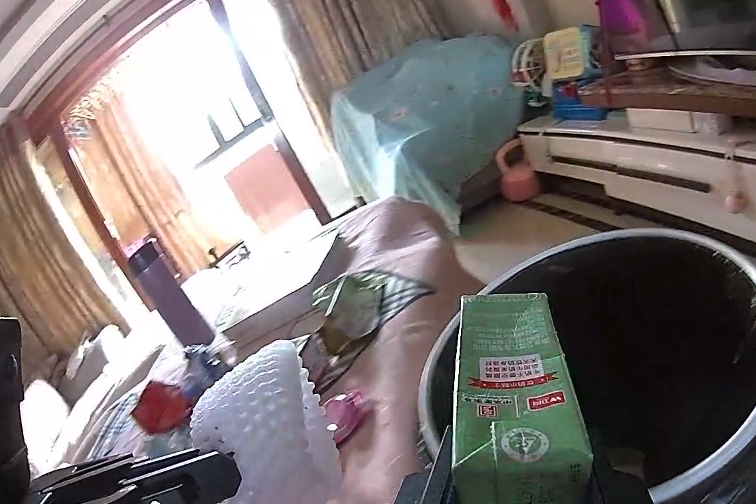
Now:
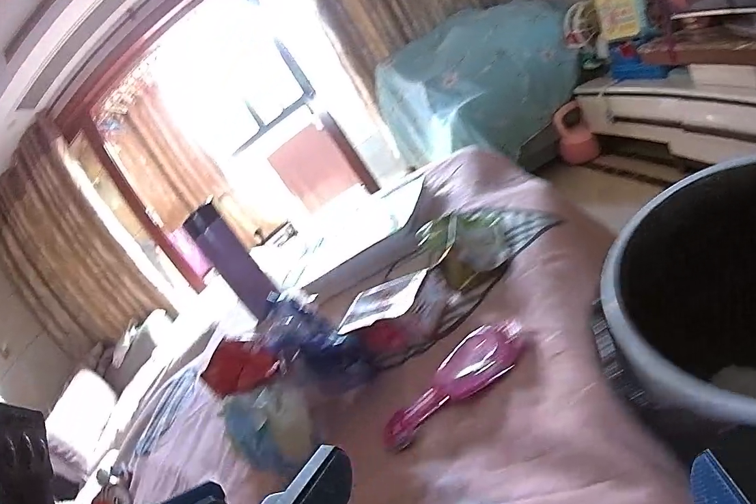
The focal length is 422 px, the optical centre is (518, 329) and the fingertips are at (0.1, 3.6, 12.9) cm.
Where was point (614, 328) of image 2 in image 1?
[420, 408]
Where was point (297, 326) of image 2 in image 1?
[204, 379]
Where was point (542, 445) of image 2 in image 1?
[362, 499]
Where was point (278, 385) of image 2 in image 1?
[188, 430]
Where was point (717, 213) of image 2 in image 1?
[562, 290]
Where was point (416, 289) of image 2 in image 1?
[300, 352]
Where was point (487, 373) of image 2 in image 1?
[334, 436]
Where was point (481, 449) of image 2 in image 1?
[326, 498]
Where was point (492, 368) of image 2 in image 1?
[337, 432]
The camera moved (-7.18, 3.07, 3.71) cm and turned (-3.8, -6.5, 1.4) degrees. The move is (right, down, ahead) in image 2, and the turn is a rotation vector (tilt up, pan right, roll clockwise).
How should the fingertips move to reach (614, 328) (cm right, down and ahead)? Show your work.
Same point in image 1: (420, 408)
Lens distortion: small
Without the rotation = (420, 408) rotated by (3.8, 6.5, -1.4) degrees = (472, 380)
Parallax in x = 472 - 614 = -142 px
Pixels from centre = 472 - 518 = -46 px
Depth = (focal length * move right - pixels from centre * move ahead) / parallax = (422 * (-7.18) - (-46) * 3.71) / (-142) = (-3029.96 - (-170.66)) / (-142) = -2859.3 / (-142) = 20.1 cm
Right of the camera = (x - centre x) * depth / focal length = (614 - 518) * 20.1 / 422 = 4.6 cm
Down from the camera = (y - centre y) * depth / focal length = (328 - 329) * 20.1 / 422 = 0.0 cm
Offset = (right, down, depth) - fingertips = (4.6, 0.0, 20.1) - (0.1, 3.6, 12.9) = (4.5, -3.6, 7.2) cm
If I closed now, would that point be between the fingertips? no
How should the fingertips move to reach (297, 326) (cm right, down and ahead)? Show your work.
Same point in image 1: (204, 379)
Lens distortion: too large to triangulate
Estimated depth: about 27.7 cm
Right of the camera: about -16.1 cm
Down from the camera: about -0.2 cm
Offset = (right, down, depth) - fingertips = (-16.1, -0.2, 27.7) - (0.1, 3.6, 12.9) = (-16.2, -3.8, 14.8) cm
If I closed now, would that point be between the fingertips? no
